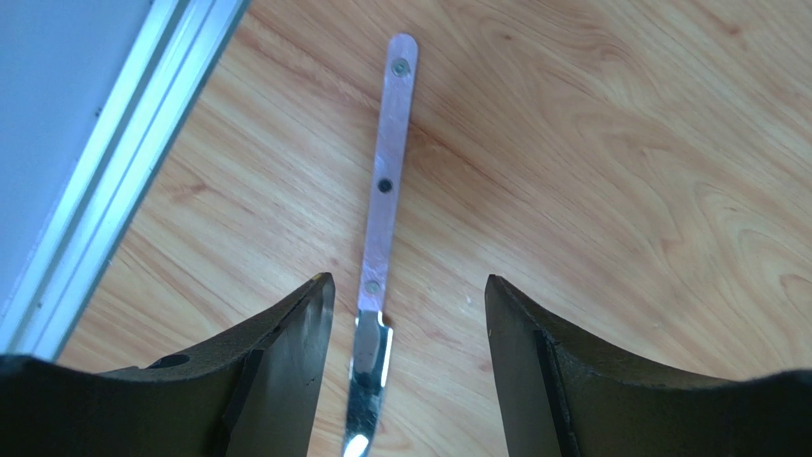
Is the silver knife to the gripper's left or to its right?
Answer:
Left
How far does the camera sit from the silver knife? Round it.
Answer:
20 centimetres
